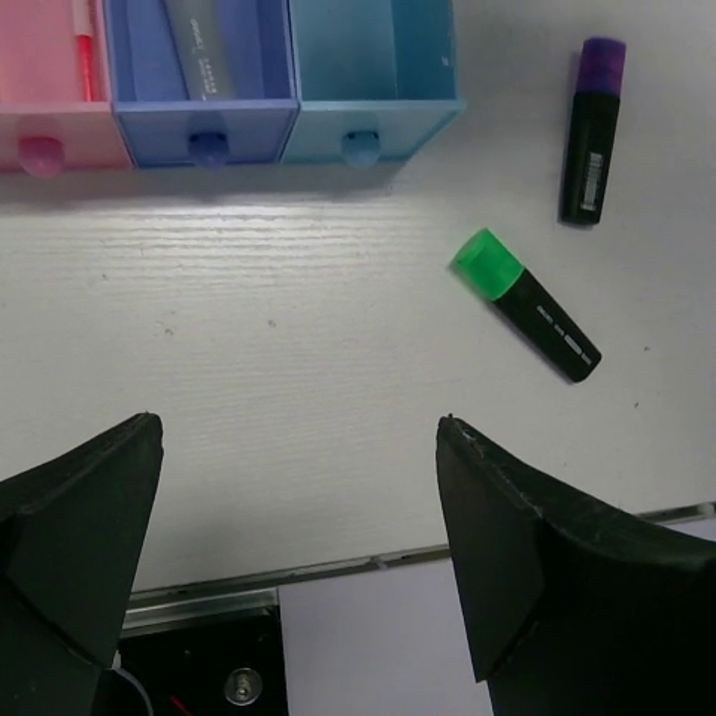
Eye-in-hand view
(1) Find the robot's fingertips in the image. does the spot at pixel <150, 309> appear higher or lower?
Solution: higher
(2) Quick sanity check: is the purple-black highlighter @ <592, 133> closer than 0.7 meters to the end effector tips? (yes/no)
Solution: yes
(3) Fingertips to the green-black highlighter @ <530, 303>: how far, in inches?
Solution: 8.7 inches
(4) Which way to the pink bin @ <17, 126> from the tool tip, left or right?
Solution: left
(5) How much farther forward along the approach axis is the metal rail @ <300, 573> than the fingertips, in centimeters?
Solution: 3.2 centimeters
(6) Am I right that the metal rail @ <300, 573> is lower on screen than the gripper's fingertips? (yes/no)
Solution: yes
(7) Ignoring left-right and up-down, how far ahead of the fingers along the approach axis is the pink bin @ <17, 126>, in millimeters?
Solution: 138 millimeters
